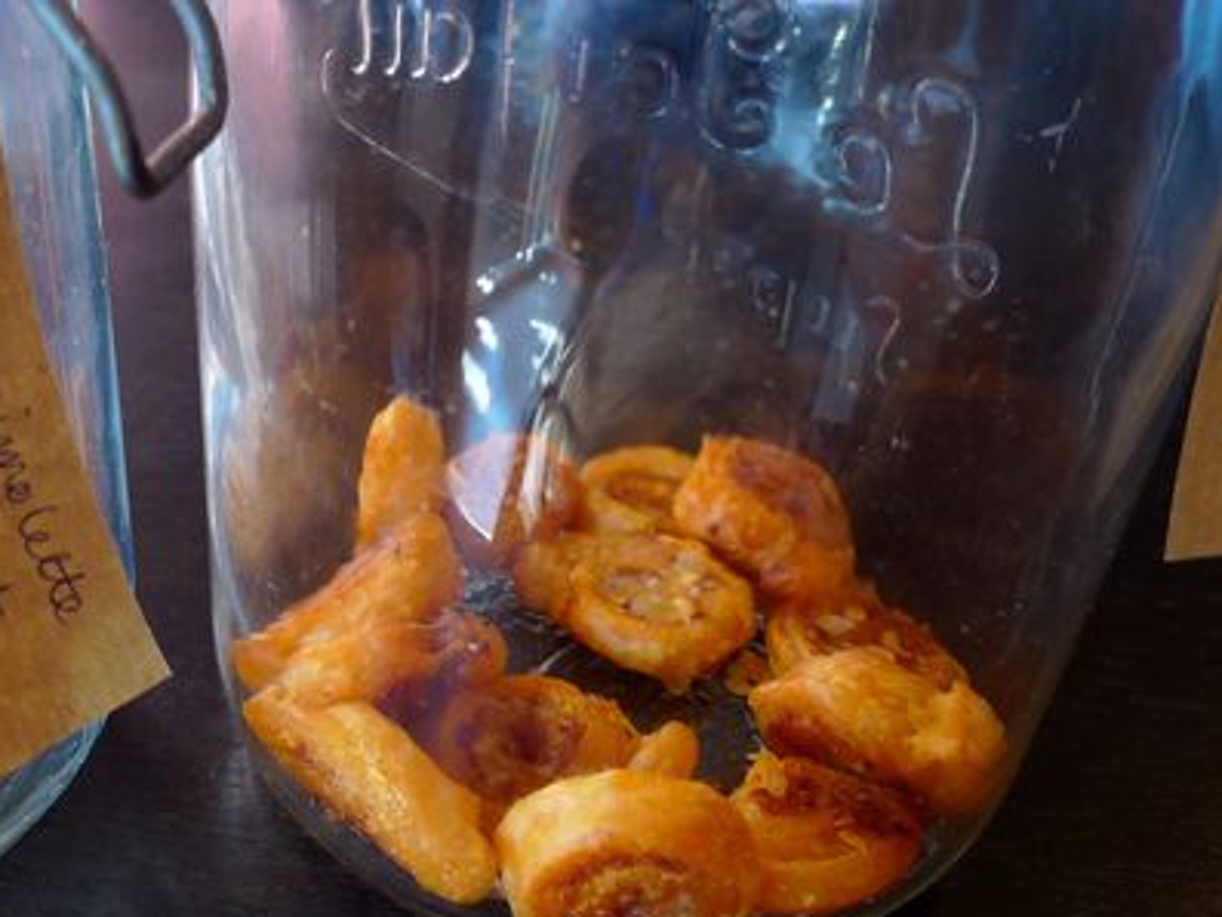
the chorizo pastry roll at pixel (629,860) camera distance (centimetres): 31.2
